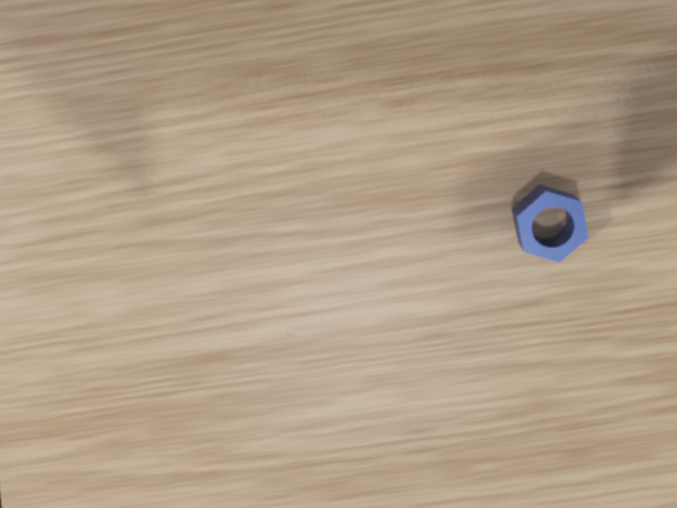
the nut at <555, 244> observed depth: 157 mm
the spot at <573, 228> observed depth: 154 mm
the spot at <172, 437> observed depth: 179 mm
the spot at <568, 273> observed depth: 164 mm
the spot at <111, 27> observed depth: 153 mm
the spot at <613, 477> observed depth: 177 mm
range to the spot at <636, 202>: 159 mm
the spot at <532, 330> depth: 168 mm
